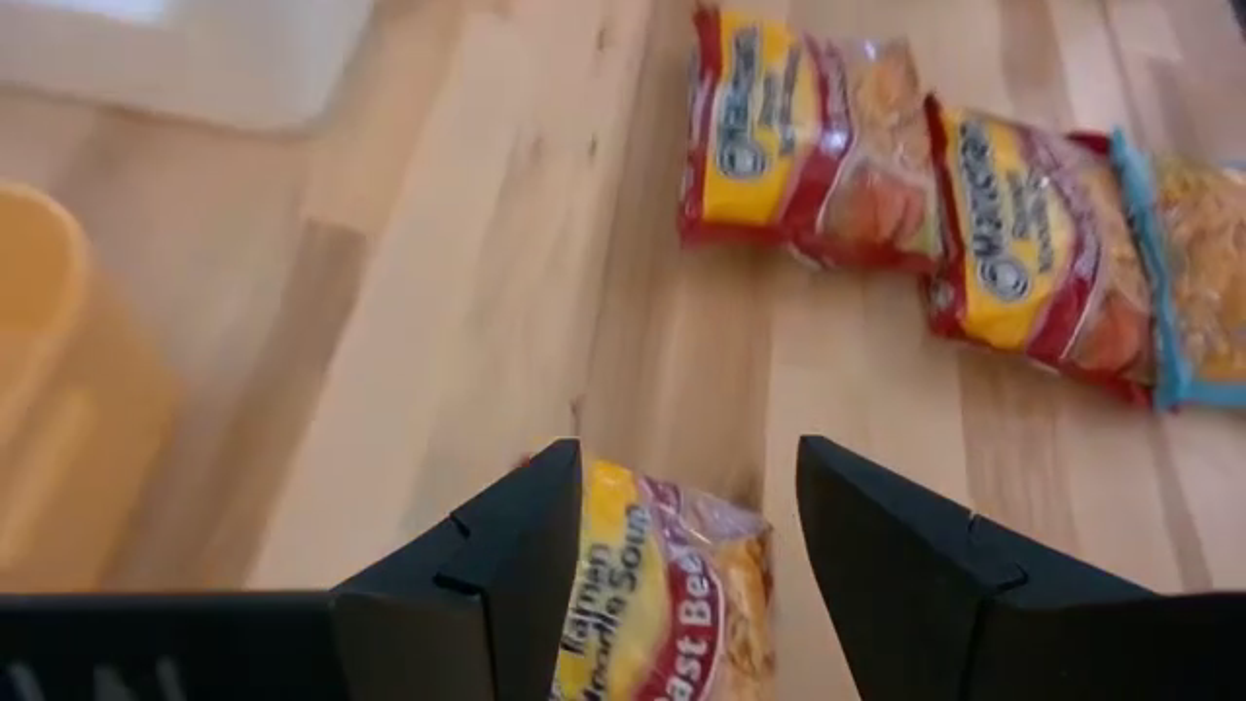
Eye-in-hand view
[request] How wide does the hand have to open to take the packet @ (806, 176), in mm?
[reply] Approximately 110 millimetres.
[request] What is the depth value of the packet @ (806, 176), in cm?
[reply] That's 27.2 centimetres.
